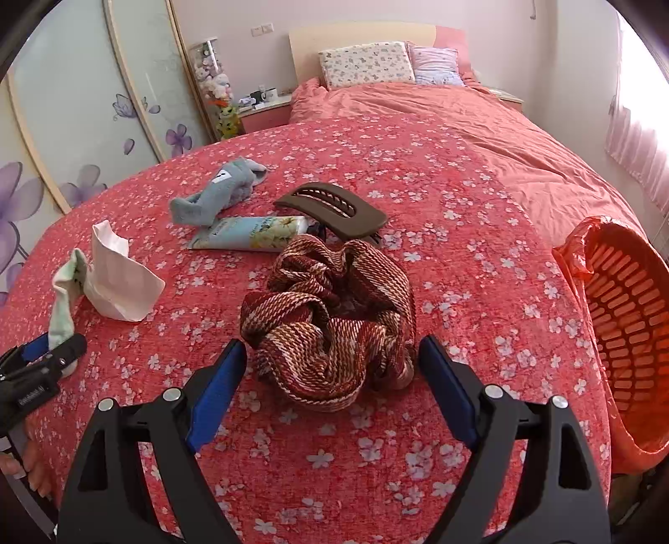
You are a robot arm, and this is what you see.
**distance from camera to point (215,350)?**
12.9 centimeters from the camera.

**Next: depth of point (505,222) minus depth of point (286,451).**
About 7.1 centimeters.

**How do point (273,143) and point (426,184) compare, which is closer to the camera?**
point (426,184)

**Tell me the distance from the viewpoint to point (132,250).**
It's roughly 20.7 centimeters from the lens.

**For this image, determine the depth of point (147,241).**
21.1 centimeters from the camera.

**How far apart are point (426,184) and point (147,241) in real space, point to point?**
About 27.1 centimeters apart.

